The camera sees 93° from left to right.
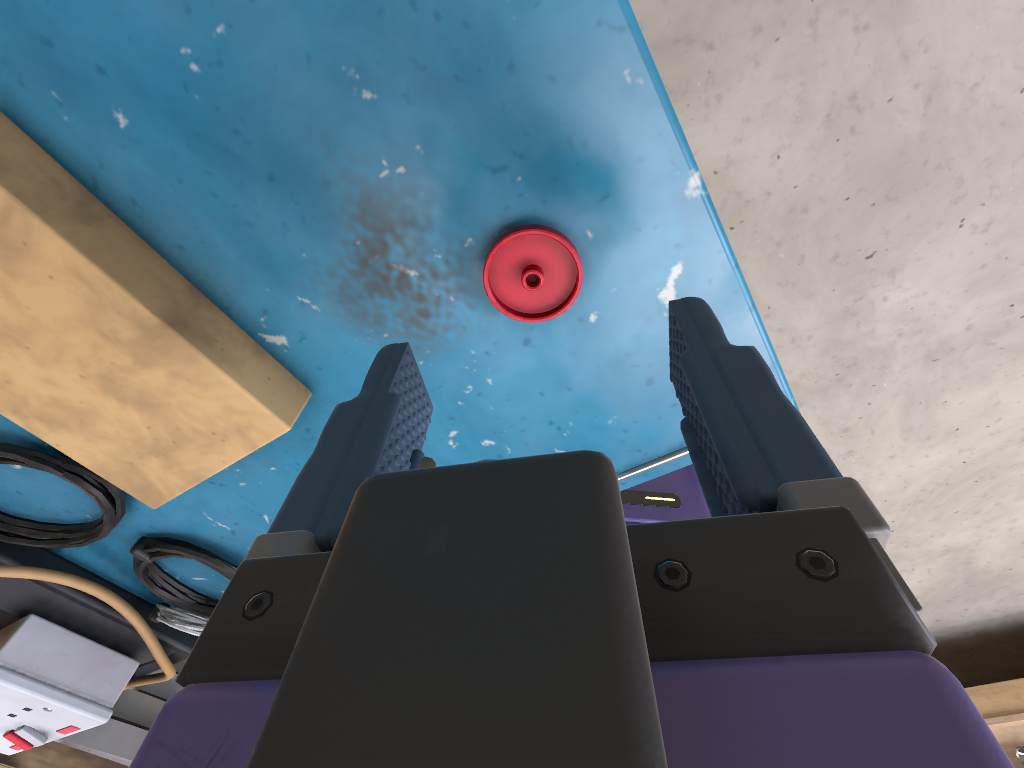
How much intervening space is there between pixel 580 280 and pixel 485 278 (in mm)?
40

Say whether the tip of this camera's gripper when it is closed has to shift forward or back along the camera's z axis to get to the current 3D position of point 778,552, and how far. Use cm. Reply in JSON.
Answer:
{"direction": "back", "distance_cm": 9.4}

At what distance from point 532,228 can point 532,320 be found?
4.1cm

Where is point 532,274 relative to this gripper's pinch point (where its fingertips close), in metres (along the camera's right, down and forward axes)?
(0.000, -0.038, 0.050)

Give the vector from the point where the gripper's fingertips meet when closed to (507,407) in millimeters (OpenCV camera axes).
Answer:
(-12, 21, 97)

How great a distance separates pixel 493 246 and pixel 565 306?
1.58 inches

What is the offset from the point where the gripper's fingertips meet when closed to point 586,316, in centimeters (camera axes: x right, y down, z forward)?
(2.5, -2.2, 6.3)

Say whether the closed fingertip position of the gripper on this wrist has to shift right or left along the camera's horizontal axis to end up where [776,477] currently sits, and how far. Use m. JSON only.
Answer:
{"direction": "right", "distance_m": 0.037}

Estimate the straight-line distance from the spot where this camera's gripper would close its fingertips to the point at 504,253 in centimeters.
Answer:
6.6

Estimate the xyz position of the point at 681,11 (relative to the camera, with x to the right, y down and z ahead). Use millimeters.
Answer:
(204, -449, 588)

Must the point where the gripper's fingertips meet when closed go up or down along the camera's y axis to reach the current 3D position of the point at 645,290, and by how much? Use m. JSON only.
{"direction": "up", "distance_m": 0.032}

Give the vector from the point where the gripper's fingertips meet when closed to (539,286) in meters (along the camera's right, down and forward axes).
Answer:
(0.002, -0.032, 0.046)

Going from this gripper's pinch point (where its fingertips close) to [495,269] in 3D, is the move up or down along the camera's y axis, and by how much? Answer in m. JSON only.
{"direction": "up", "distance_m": 0.040}

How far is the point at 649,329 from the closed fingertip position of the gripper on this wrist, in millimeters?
87

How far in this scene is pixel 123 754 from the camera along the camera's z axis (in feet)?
1.594

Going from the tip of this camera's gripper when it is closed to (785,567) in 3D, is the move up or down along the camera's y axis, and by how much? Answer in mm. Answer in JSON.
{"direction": "down", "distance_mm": 32}

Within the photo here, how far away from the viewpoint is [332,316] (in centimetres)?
22.6

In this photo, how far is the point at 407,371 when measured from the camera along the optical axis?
0.494 ft

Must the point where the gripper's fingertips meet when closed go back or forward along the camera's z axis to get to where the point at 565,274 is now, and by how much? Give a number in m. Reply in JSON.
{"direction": "forward", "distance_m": 0.050}

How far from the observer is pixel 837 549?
0.063m
